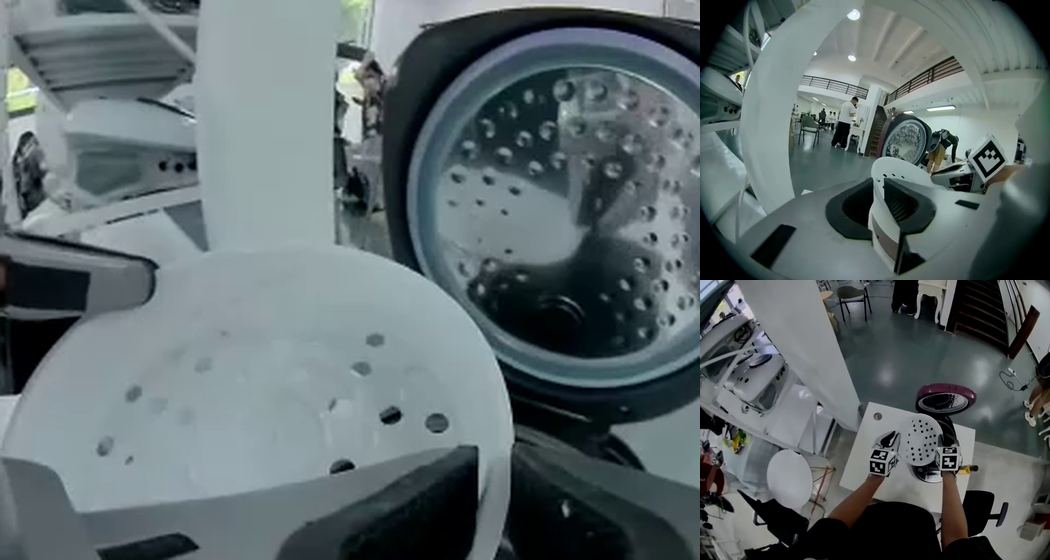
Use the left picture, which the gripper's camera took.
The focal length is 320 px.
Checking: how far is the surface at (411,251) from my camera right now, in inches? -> 9.5
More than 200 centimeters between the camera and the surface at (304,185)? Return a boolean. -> false
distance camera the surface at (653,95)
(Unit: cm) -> 9.8
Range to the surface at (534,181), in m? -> 0.165
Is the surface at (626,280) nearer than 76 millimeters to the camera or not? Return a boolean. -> false
